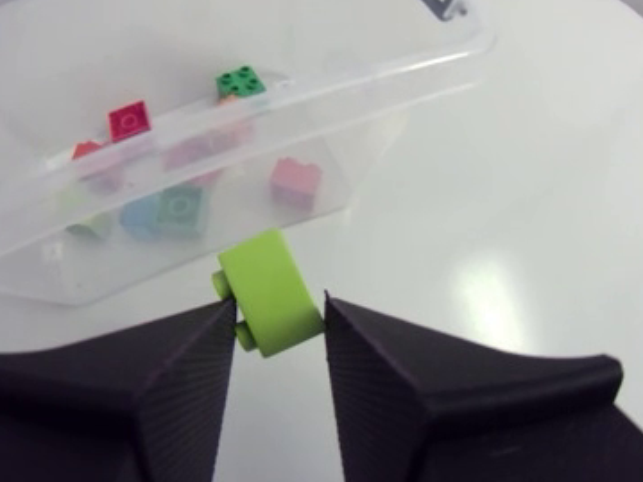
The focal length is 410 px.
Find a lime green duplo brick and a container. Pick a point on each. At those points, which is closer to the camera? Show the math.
Lime green duplo brick: pixel (262, 282), depth ≈ 11.1 cm
Container: pixel (70, 51), depth ≈ 24.2 cm
Comparison: 11.1 < 24.2
Closer: lime green duplo brick
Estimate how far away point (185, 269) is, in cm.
27.5
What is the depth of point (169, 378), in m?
0.05
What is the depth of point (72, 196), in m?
0.11
